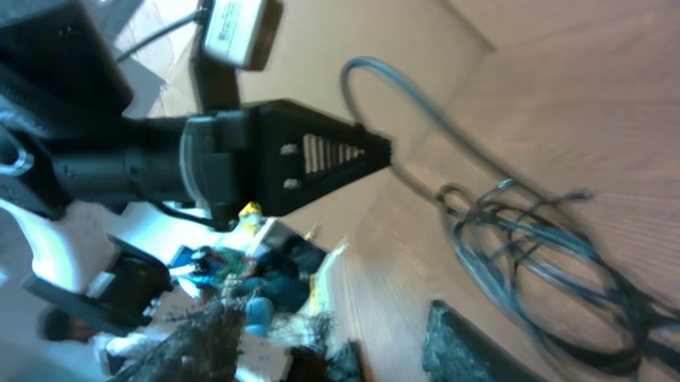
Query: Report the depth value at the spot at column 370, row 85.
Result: It's 102 cm away.
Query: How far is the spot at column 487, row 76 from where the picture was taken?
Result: 88 cm, roughly.
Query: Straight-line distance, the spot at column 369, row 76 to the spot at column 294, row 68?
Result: approx 22 cm
